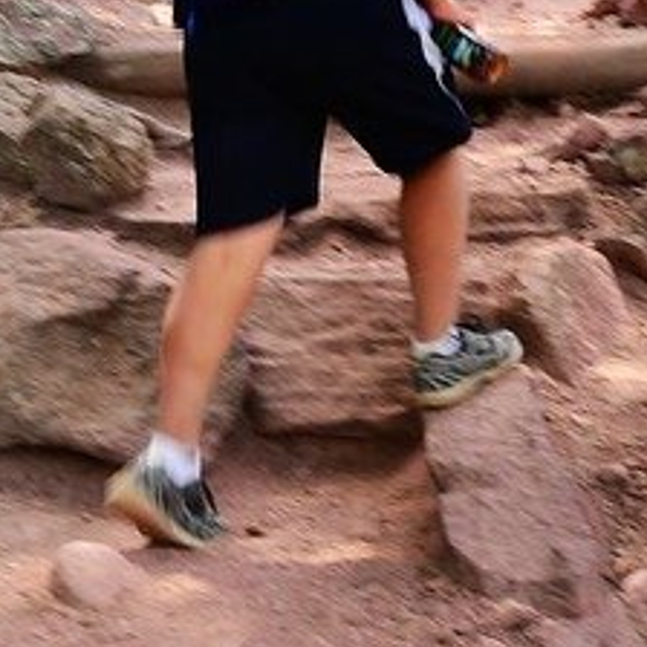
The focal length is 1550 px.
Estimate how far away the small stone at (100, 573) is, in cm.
351.6
